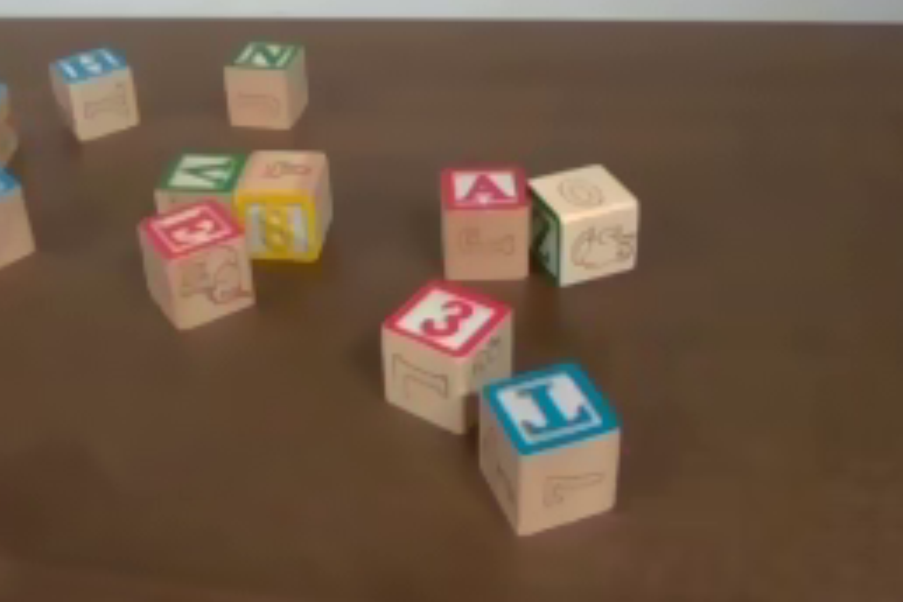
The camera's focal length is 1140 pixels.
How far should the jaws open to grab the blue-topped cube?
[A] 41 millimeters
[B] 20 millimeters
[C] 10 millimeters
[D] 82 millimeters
A
